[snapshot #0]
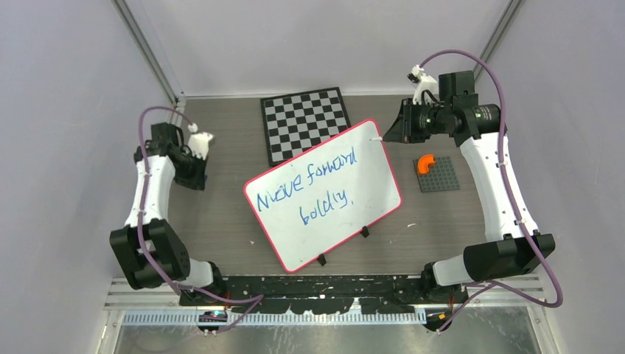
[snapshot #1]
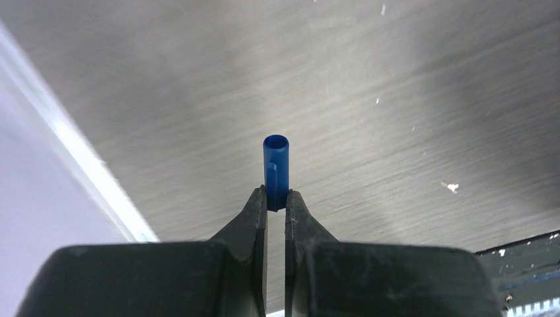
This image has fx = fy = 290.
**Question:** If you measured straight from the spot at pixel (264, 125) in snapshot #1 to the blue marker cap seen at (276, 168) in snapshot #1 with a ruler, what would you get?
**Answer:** About 0.147 metres

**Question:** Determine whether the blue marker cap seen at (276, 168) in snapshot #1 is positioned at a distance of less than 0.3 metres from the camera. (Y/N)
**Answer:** Y

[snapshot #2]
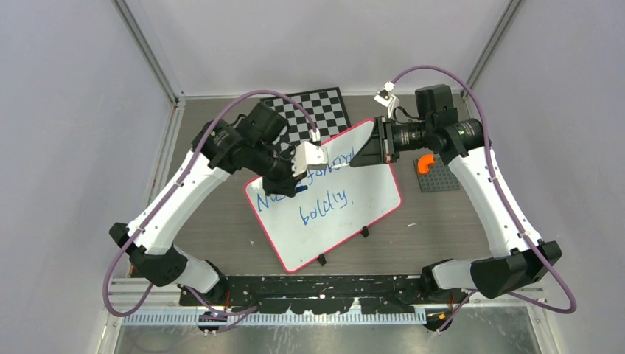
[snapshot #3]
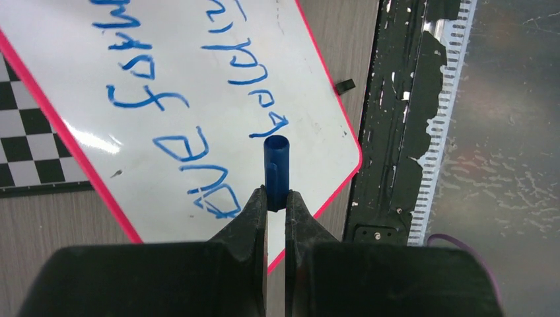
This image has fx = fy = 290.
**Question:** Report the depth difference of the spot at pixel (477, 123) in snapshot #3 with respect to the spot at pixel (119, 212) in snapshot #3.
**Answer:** About 0.233 metres

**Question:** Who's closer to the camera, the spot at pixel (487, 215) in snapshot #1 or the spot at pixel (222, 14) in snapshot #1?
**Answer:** The spot at pixel (222, 14) in snapshot #1

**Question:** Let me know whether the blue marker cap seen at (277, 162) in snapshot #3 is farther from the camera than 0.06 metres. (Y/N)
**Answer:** Y

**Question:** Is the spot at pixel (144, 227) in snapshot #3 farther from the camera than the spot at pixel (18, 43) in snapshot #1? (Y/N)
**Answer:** N

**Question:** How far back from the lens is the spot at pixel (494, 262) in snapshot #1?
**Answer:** About 0.334 metres

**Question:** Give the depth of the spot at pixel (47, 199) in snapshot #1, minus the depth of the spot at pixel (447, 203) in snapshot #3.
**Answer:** -0.149 metres

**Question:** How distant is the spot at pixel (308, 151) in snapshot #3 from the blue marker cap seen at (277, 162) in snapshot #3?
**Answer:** About 0.210 metres

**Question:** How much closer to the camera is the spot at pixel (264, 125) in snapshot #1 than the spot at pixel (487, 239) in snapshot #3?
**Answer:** 0.202 metres

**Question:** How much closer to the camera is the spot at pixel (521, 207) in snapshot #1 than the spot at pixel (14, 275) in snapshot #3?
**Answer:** 0.154 metres

